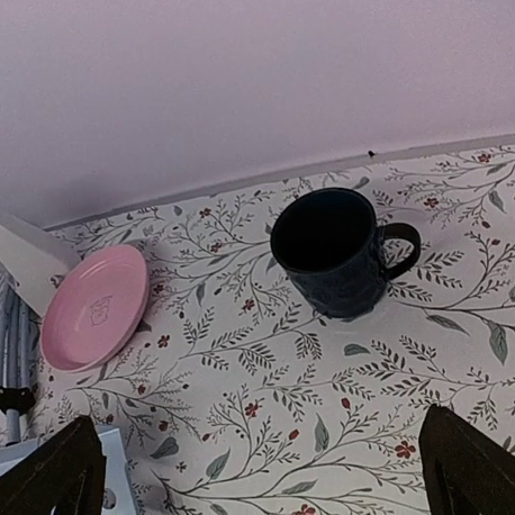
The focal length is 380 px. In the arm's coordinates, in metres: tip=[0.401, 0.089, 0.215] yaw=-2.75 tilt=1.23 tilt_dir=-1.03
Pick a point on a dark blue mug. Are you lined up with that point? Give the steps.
Dark blue mug: pixel (327, 236)
Where the gripper would land if lowered straight down: (376, 490)
Error right in the image: about 0.000 m
Error up in the image: about 0.215 m
Image right, in the arm's axes = (cos(yaw), sin(yaw)) = (cos(-2.75), sin(-2.75)) = (-0.924, -0.382)
Image up, in the arm's axes = (-sin(yaw), cos(yaw)) = (0.382, -0.924)
Move = error right * image right + error up * image up = 0.000 * (-0.924, -0.382) + 0.215 * (0.382, -0.924) = (0.082, -0.199) m
New position = tip + move = (0.401, 0.089) + (0.082, -0.199) = (0.483, -0.110) m
Length of the move = sqrt(0.082^2 + (-0.199)^2) = 0.215 m
Lined up (within 0.02 m)? 0.215 >= 0.02, so no
